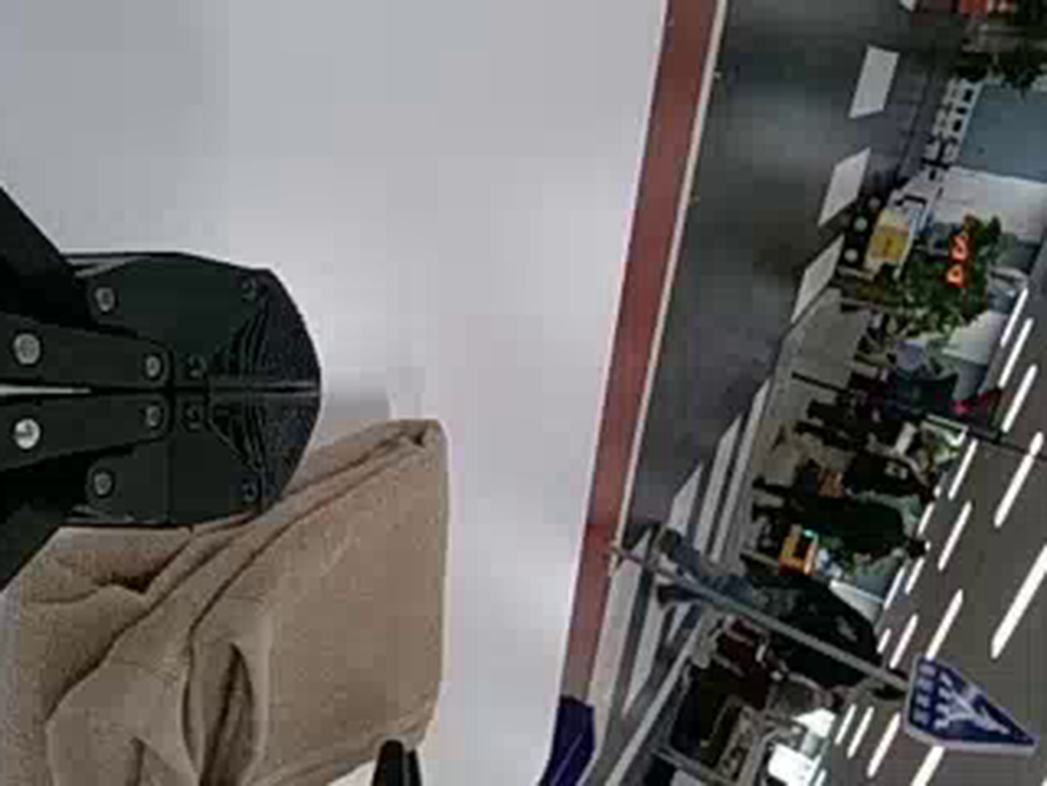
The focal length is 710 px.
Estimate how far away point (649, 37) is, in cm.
49.6
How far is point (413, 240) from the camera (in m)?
0.347
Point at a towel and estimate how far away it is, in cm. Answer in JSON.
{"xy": [220, 650], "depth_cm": 25.4}
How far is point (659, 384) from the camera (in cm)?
377.2
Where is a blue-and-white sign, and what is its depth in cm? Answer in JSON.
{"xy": [953, 718], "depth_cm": 293.5}
